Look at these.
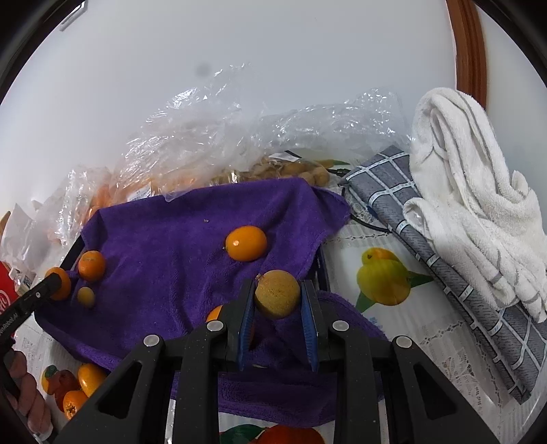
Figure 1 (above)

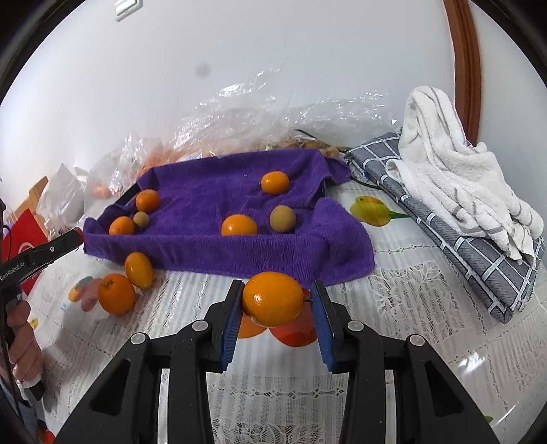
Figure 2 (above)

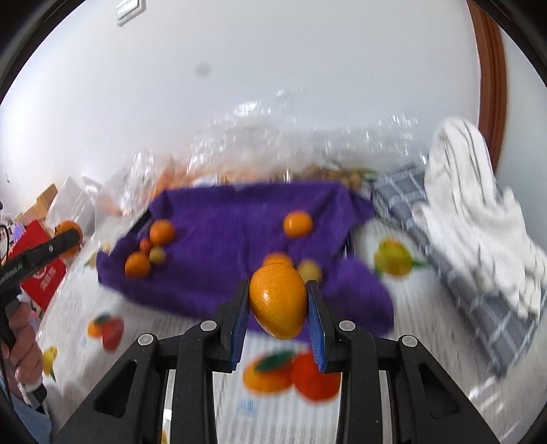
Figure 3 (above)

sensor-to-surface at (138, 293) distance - 20.1 cm
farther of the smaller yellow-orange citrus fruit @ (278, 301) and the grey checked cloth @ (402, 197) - The grey checked cloth
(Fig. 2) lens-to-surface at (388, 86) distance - 32.8 cm
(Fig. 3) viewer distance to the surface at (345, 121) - 35.1 cm
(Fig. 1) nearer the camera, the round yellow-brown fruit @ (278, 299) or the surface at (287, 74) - The round yellow-brown fruit @ (278, 299)
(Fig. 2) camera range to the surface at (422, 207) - 18.9 cm
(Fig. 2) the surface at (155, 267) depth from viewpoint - 20.0 cm
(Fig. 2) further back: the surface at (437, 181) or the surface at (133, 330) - The surface at (437, 181)
